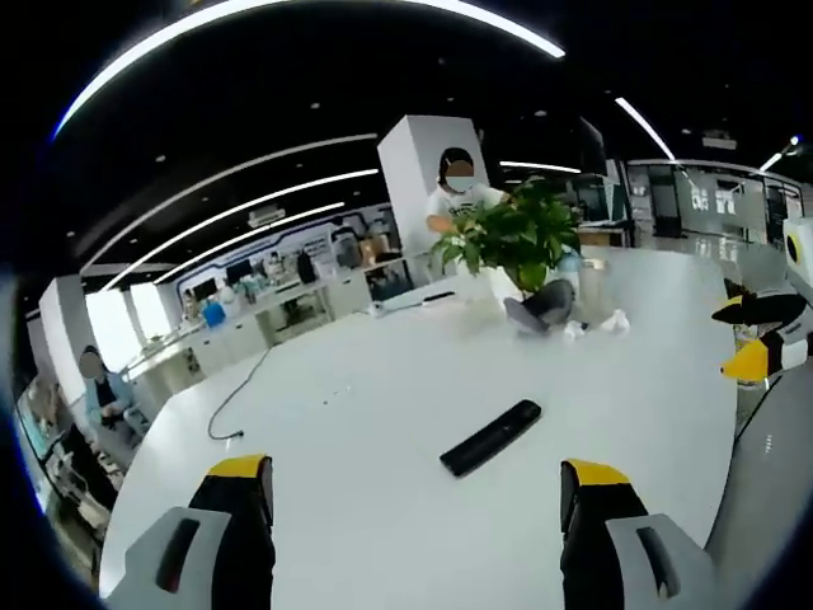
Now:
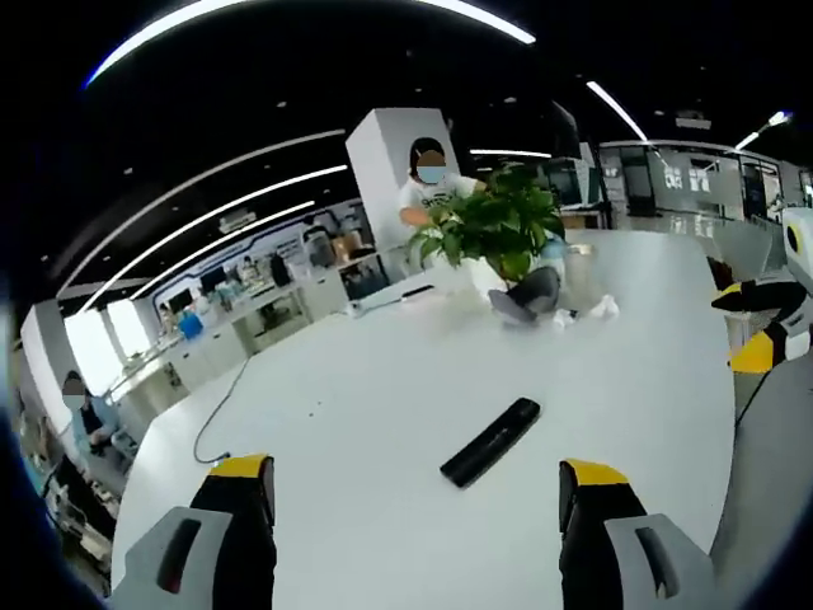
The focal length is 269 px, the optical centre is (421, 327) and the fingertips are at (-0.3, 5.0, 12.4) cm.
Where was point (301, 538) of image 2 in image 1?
[303, 526]
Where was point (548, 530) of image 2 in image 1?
[549, 530]
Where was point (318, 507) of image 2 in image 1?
[320, 490]
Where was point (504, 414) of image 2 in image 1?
[507, 414]
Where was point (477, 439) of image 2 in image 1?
[478, 433]
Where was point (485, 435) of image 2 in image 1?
[487, 430]
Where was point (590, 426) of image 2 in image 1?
[592, 429]
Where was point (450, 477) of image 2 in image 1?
[449, 466]
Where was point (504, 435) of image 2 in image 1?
[505, 432]
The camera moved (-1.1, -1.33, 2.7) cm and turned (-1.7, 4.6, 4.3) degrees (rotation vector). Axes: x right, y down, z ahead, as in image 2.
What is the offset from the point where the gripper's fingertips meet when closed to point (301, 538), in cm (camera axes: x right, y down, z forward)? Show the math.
In image 1: (303, 526)
Lens distortion: too large to triangulate
Depth ≈ 22.6 cm
Right of the camera ≈ -14.4 cm
Down from the camera ≈ 25.4 cm
Offset = (right, down, depth) - fingertips = (-14.4, 25.4, 22.6) - (-0.3, 5.0, 12.4) = (-14.1, 20.4, 10.2) cm
Between the fingers? no
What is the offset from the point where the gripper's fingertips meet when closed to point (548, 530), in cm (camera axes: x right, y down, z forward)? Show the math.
In image 1: (549, 530)
Lens distortion: too large to triangulate
Depth ≈ 17.8 cm
Right of the camera ≈ 12.0 cm
Down from the camera ≈ 19.1 cm
Offset = (right, down, depth) - fingertips = (12.0, 19.1, 17.8) - (-0.3, 5.0, 12.4) = (12.3, 14.1, 5.4) cm
Between the fingers? no
